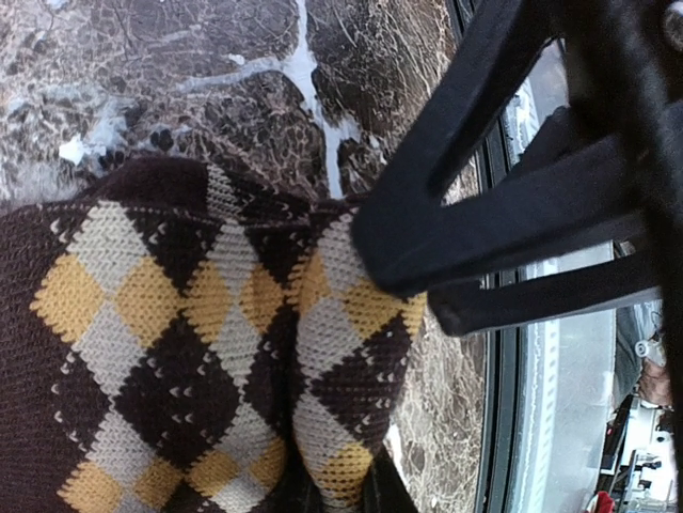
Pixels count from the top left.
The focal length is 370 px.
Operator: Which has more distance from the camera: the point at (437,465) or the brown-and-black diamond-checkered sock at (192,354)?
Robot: point at (437,465)
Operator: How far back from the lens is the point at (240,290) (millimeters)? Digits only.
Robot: 74
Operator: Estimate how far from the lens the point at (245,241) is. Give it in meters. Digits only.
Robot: 0.08
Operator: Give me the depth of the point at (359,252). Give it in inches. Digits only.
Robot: 3
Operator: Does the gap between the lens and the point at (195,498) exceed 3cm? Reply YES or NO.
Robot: YES
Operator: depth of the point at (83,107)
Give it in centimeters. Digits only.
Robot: 7
